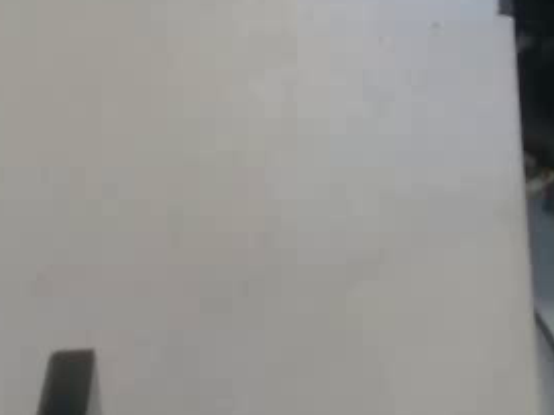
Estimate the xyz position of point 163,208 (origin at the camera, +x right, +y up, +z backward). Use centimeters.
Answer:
(-3.3, 0.0, -36.0)

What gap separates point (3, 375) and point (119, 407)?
0.03 metres

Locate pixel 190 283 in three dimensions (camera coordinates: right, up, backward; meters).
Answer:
(-0.025, -0.022, -0.360)

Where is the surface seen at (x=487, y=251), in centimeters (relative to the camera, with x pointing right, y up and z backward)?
(6.4, -1.3, -38.7)

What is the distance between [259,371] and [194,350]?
0.02 metres

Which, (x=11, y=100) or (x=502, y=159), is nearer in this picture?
(x=11, y=100)

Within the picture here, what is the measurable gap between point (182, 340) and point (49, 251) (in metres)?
0.05

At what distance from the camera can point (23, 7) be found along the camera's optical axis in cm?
35.4

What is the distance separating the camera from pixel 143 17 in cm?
36.3

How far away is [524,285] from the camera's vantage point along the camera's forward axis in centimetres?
38.9

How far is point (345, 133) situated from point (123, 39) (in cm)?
7.3

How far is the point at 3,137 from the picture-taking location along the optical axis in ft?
1.14

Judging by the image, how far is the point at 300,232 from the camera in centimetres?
37.1

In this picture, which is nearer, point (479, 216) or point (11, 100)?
point (11, 100)

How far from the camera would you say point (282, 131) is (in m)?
0.37

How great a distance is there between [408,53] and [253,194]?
67mm

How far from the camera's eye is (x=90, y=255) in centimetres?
35.2

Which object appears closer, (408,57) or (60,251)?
(60,251)

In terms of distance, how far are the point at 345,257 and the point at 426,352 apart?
0.04 m

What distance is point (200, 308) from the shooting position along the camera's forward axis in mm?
360

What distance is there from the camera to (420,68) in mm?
386
